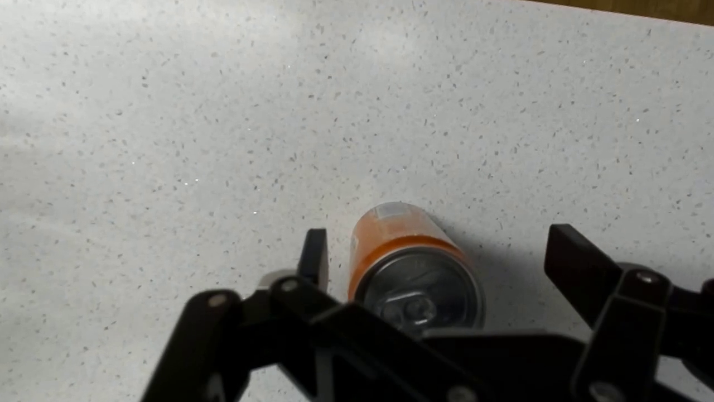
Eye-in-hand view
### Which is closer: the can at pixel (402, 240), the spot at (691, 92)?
That's the can at pixel (402, 240).

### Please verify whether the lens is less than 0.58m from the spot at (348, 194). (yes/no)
Yes

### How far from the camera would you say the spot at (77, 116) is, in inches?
Roughly 9.9in.

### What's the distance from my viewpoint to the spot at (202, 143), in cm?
Around 25.5cm.

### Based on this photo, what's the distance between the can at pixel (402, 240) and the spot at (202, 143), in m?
I get 0.155m.

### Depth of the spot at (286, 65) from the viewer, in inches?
9.8in or so.

